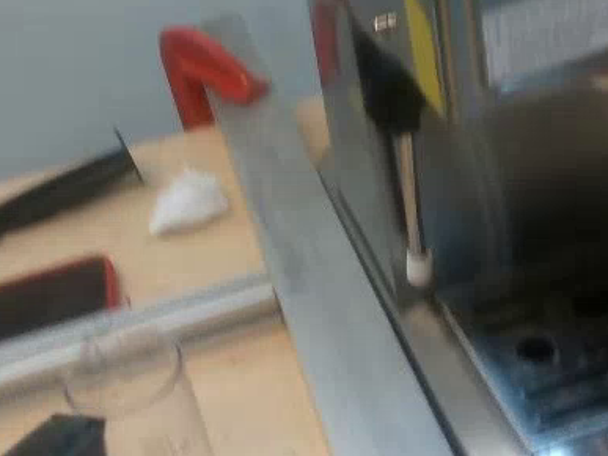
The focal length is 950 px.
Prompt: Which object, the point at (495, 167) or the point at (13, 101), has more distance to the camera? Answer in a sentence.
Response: Checking the point at (495, 167) against the point at (13, 101), the farther from the camera turns out to be the point at (13, 101).

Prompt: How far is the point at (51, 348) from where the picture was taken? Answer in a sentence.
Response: The camera's distance to the point at (51, 348) comes out to 57.5 cm.

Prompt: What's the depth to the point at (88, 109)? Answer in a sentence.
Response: Along the camera's viewing axis, the point at (88, 109) is 103.7 cm out.

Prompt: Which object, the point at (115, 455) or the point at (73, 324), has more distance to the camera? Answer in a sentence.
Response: Of the two, the point at (115, 455) and the point at (73, 324), the farther is the point at (73, 324).

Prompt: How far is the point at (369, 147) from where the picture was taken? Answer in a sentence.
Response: Along the camera's viewing axis, the point at (369, 147) is 47.7 cm out.

